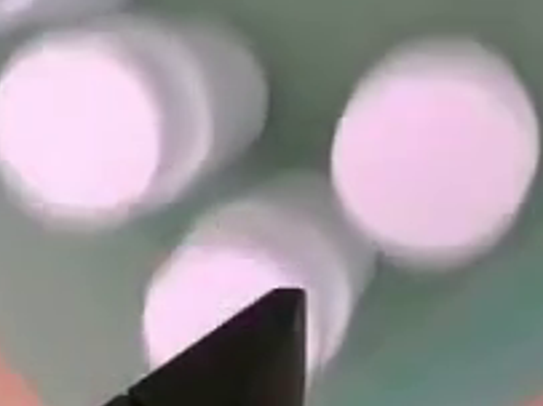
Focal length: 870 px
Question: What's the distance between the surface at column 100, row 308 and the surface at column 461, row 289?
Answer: The distance is about 10.1cm.

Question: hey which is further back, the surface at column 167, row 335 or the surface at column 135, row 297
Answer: The surface at column 135, row 297, it's more distant.

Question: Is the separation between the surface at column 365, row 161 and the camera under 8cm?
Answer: No

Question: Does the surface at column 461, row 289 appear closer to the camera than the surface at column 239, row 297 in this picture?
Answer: No

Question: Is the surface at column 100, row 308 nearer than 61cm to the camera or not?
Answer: Yes

